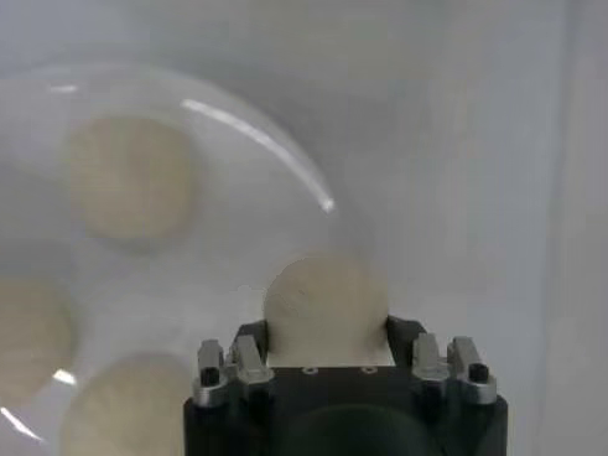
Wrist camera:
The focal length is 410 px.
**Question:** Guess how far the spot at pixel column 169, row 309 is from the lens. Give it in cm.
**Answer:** The depth is 28.5 cm.

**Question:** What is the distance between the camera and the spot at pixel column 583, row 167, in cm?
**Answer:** Close to 39.6 cm.

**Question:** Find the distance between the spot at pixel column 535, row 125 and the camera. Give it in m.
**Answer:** I'd estimate 0.394 m.

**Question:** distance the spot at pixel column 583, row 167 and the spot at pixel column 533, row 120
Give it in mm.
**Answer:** Approximately 70 mm.

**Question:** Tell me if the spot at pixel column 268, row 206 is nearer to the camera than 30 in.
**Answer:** yes

